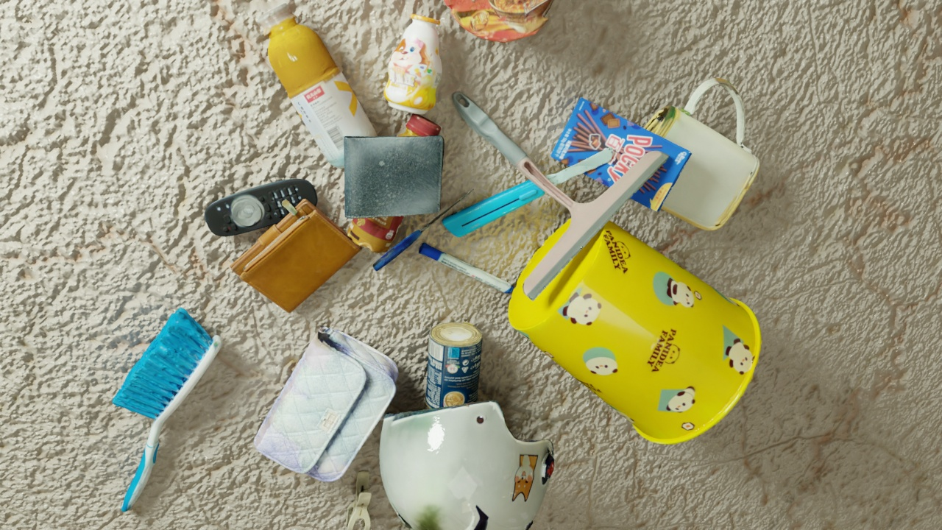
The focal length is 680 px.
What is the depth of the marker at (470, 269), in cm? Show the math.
Edges: (420, 246), (512, 290)
Actual span across the view: about 13.9 cm
Span in pixels = sqrt((512 - 420)^2 + (290 - 246)^2) = 102 px
Distance = focal length * actual span / span in pixels = 680 * 13.9 / 102 = 92.7 cm
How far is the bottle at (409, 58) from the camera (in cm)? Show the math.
Edges: (424, 16), (406, 112)
Actual span across the view: about 11.5 cm
Span in pixels = sqrt((424 - 406)^2 + (112 - 16)^2) = 98 px
Distance = focal length * actual span / span in pixels = 680 * 11.5 / 98 = 79.8 cm
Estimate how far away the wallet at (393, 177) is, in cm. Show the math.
Edges: (344, 177), (442, 177)
Actual span across the view: about 11.5 cm
Span in pixels = 442 - 344 = 98 px
Distance = focal length * actual span / span in pixels = 680 * 11.5 / 98 = 79.8 cm
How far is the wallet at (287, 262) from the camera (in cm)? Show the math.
Edges: (257, 291), (331, 220)
Actual span across the view: about 12.9 cm
Span in pixels = sqrt((331 - 257)^2 + (291 - 220)^2) = 103 px
Distance = focal length * actual span / span in pixels = 680 * 12.9 / 103 = 85.2 cm
